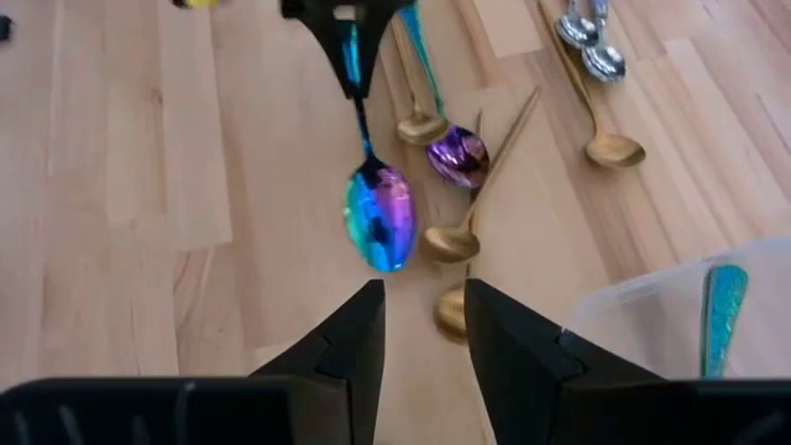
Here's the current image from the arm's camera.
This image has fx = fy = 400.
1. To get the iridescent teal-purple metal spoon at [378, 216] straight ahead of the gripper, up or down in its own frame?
Down
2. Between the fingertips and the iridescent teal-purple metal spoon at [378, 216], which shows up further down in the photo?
The fingertips
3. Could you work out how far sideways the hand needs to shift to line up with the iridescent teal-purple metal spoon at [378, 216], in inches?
Left 0.8 inches
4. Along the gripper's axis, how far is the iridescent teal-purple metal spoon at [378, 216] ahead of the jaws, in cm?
Around 15.1 centimeters
